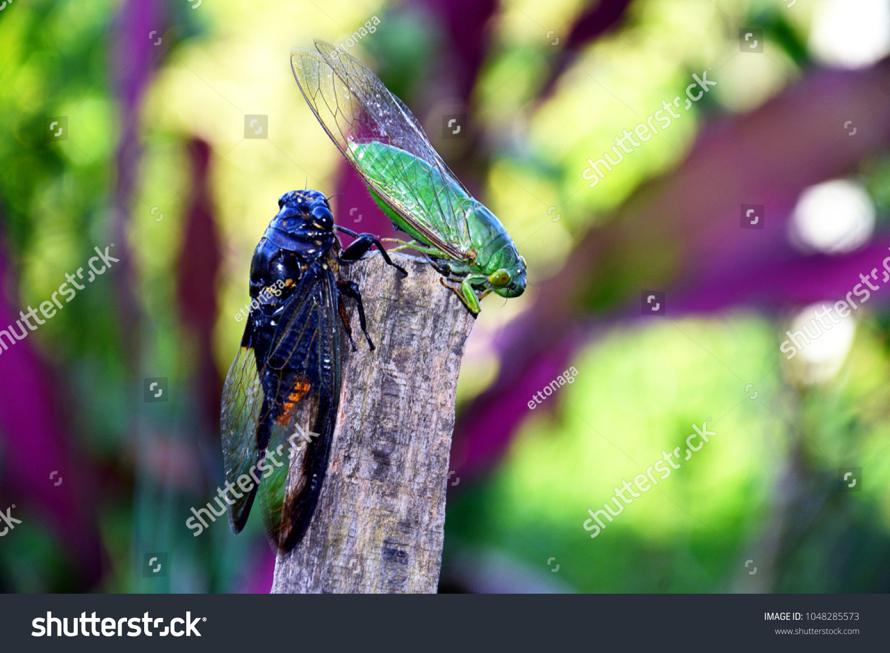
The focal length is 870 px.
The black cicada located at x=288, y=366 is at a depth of 112 millimetres.
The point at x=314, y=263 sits 115 millimetres from the camera.
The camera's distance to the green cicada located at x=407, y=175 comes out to 124 millimetres.
